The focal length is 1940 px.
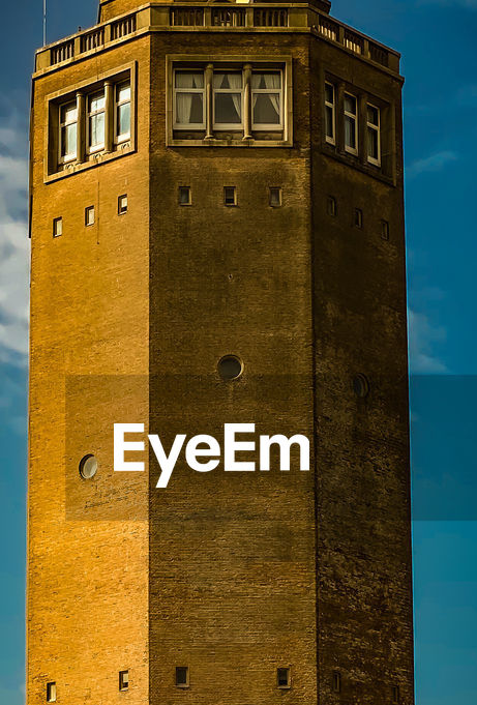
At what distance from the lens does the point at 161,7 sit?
58.9 m

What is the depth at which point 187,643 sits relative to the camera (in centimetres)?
5303

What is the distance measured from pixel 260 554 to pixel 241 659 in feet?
9.95

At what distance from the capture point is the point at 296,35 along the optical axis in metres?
59.0

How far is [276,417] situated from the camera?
5529 cm

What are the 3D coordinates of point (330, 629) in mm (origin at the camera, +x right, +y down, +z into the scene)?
(2587, 7775, 54091)

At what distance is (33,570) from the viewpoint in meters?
56.8

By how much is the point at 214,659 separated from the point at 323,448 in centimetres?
704

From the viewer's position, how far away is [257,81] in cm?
5868

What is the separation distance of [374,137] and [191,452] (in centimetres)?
1294

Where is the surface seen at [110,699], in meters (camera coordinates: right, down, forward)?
(-3.56, 9.62, 53.35)

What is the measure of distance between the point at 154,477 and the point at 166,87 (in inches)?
473

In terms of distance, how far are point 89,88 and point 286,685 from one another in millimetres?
19707

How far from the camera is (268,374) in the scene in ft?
183

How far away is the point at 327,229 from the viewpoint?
57969mm

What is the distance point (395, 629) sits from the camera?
56.9 meters

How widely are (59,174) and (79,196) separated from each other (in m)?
1.28

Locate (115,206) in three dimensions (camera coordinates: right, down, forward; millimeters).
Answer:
(-3682, -4355, 58095)
